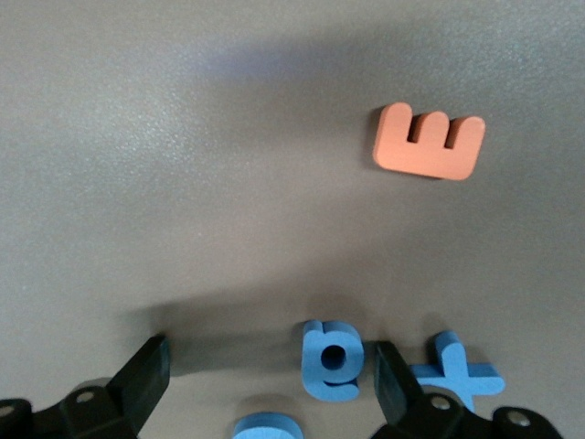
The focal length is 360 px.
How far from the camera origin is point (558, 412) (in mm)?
150

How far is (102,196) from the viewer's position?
0.415ft

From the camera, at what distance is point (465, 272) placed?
132 millimetres

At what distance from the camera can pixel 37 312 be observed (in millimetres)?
142

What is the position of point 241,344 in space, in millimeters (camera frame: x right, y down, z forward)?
(-22, 49, 144)

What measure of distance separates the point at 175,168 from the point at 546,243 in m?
0.136

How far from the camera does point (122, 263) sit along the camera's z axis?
134mm

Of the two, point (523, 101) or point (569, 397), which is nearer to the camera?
point (523, 101)

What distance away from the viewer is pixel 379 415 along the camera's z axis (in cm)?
15.3

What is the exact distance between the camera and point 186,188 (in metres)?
0.125

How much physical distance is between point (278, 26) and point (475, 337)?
0.443ft

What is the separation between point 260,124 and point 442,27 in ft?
0.209

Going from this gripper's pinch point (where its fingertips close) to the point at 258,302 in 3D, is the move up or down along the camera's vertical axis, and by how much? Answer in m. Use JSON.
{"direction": "up", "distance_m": 0.032}

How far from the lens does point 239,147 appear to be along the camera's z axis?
12.0 centimetres

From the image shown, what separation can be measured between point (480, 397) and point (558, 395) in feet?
0.106

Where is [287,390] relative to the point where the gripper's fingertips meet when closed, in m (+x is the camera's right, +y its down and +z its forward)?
(0.007, 0.009, -0.014)

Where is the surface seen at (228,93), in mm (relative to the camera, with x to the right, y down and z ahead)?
(-22, -42, 115)

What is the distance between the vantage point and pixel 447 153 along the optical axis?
112 millimetres

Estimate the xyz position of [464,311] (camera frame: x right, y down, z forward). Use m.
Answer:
(0.066, 0.034, 0.137)

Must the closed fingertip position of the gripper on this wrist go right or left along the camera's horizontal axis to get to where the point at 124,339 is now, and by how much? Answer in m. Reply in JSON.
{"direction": "left", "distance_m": 0.060}

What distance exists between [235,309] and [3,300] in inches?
3.67

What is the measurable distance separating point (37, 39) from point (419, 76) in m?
0.122

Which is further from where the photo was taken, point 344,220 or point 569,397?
point 569,397

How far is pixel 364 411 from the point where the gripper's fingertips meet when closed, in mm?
46

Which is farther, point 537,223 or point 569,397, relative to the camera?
point 569,397
